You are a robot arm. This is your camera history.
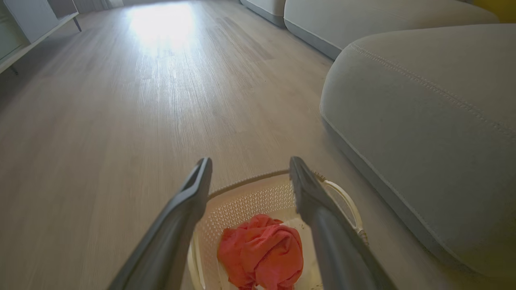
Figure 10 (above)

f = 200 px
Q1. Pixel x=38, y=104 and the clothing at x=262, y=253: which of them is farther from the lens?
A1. Pixel x=38, y=104

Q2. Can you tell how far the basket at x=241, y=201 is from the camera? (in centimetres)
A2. 45.3 cm

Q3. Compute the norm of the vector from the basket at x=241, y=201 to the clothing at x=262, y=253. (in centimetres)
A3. 12.1 cm

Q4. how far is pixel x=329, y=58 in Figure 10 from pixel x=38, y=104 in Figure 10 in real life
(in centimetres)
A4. 161.6 cm

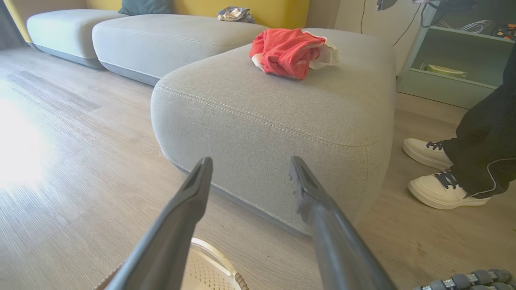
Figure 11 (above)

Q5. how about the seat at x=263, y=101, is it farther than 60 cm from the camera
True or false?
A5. False

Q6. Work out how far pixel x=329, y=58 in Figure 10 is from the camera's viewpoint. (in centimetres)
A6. 125.6 cm

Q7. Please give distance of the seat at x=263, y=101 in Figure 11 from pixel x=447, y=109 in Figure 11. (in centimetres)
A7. 147.3 cm

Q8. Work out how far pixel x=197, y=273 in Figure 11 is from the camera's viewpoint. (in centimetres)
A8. 41.0 cm

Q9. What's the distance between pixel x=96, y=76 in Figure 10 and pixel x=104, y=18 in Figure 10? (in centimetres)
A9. 162.2 cm

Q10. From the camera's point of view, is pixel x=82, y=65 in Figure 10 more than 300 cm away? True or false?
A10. False

